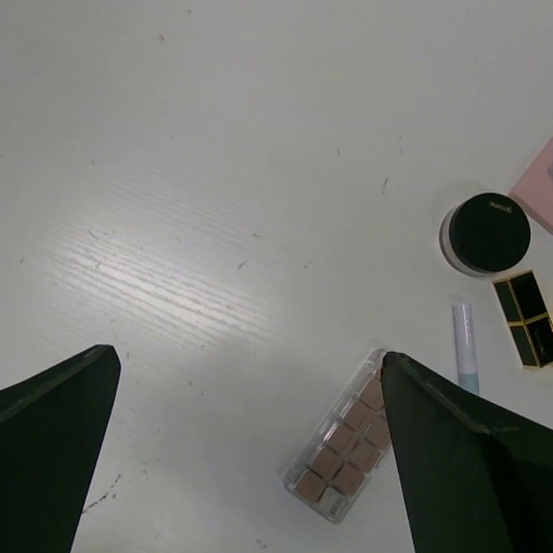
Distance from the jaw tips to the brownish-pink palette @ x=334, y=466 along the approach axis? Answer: 0.058 meters
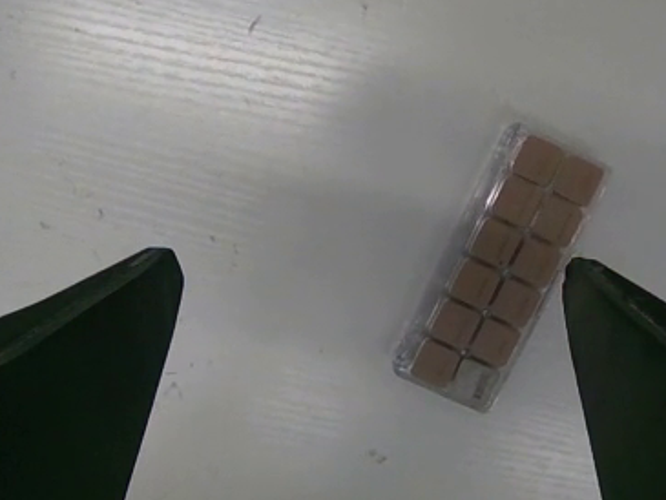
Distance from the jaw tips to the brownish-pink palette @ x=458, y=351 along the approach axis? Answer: 0.071 meters
